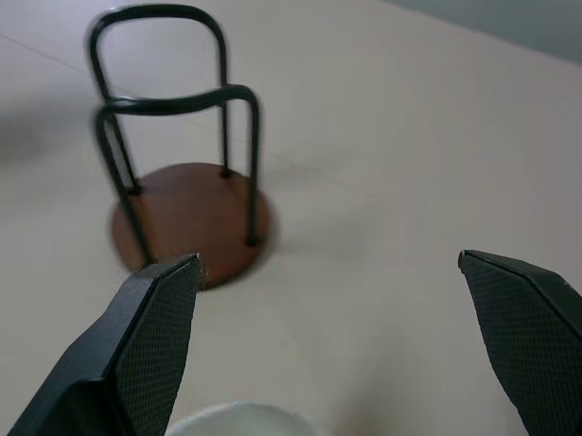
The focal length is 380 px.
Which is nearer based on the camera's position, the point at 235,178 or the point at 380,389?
the point at 380,389

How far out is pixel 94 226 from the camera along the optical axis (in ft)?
0.83

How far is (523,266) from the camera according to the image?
82mm

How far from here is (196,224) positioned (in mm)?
253

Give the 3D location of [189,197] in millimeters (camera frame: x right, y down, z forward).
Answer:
(-72, -15, 268)

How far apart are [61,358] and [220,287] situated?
17.4cm

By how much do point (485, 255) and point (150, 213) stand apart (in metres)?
0.22

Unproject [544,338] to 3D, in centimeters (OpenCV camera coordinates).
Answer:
(4.8, 2.3, 7.0)

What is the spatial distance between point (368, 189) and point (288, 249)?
90 mm

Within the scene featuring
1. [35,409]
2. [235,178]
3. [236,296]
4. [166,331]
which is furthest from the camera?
[235,178]

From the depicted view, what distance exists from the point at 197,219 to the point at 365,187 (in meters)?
0.14

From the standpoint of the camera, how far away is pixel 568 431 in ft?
0.21

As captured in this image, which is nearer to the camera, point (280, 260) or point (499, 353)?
point (499, 353)

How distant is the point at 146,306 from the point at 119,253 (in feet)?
0.60

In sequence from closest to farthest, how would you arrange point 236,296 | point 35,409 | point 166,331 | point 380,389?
point 35,409, point 166,331, point 380,389, point 236,296

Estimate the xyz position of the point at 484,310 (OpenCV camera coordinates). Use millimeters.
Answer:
(48, 23, 93)

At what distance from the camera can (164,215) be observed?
0.26 m

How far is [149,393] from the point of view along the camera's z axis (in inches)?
2.65

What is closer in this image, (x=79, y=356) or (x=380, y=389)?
(x=79, y=356)

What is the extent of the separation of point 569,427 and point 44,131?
0.37 meters

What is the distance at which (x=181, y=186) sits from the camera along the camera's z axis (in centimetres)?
27.3

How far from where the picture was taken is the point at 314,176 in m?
0.30

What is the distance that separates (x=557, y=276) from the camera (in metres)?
0.07
